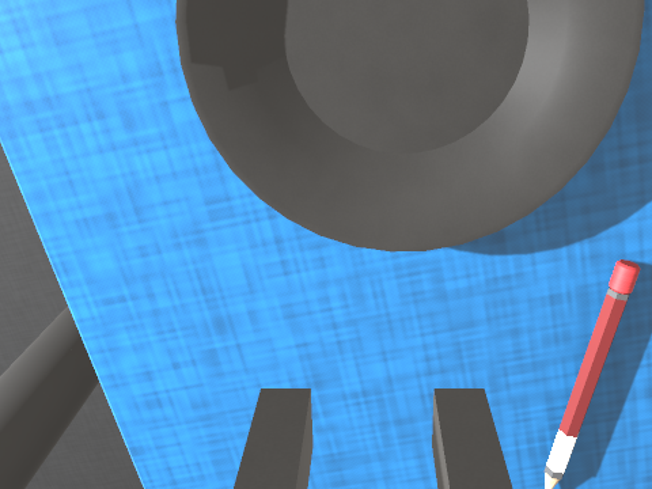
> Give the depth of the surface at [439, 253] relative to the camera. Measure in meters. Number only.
0.286
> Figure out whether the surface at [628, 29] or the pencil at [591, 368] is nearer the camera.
surface at [628, 29]
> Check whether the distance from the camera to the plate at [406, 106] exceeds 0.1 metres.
Yep
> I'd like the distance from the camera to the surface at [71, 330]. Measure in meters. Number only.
0.800
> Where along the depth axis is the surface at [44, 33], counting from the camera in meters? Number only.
0.263
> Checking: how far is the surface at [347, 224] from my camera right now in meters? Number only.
0.264
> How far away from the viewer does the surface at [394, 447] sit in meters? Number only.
0.325
